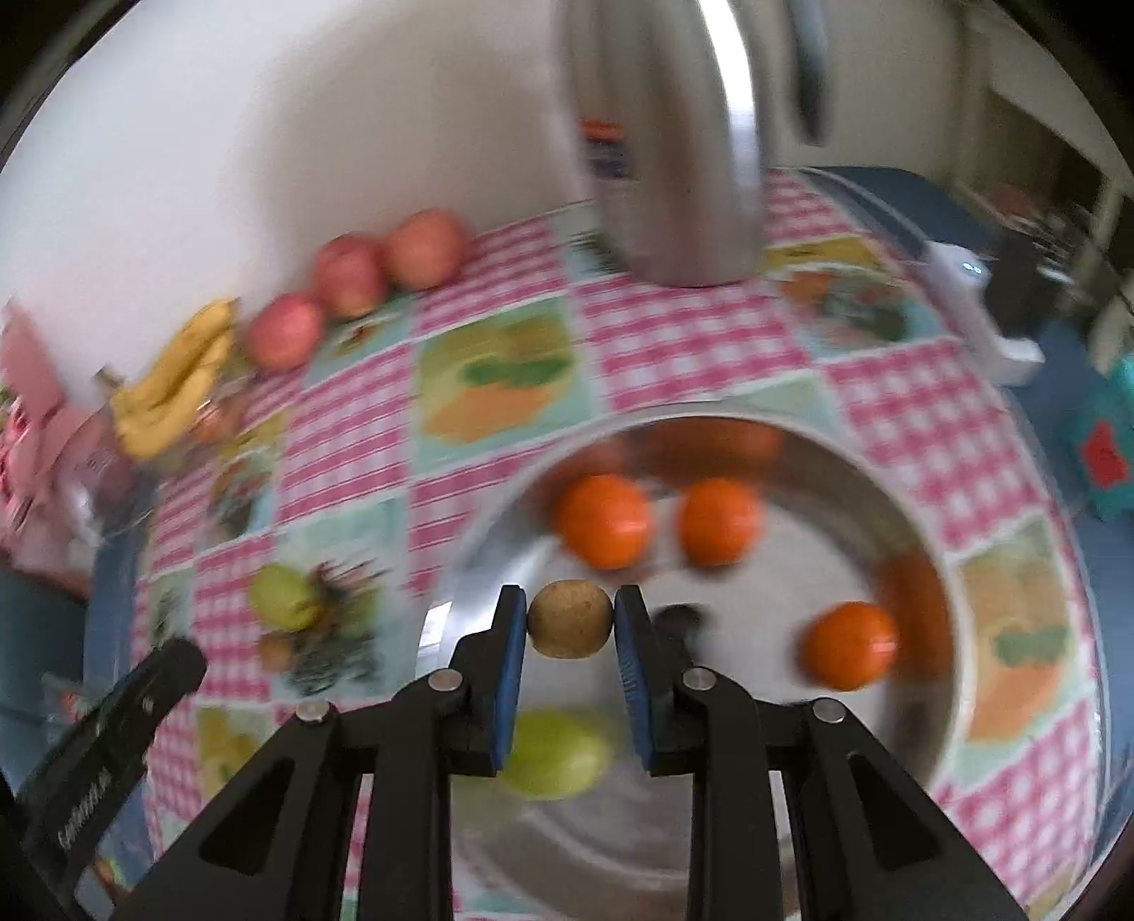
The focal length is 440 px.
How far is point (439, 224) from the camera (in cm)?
29.0
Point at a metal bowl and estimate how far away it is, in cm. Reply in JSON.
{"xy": [816, 461], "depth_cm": 16.8}
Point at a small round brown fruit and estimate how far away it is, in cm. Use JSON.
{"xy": [571, 620], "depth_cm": 11.8}
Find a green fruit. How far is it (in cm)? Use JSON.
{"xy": [557, 755], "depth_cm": 13.7}
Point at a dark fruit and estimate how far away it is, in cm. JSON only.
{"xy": [677, 617], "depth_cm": 16.0}
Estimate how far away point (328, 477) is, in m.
0.266
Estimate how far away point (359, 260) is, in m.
0.302
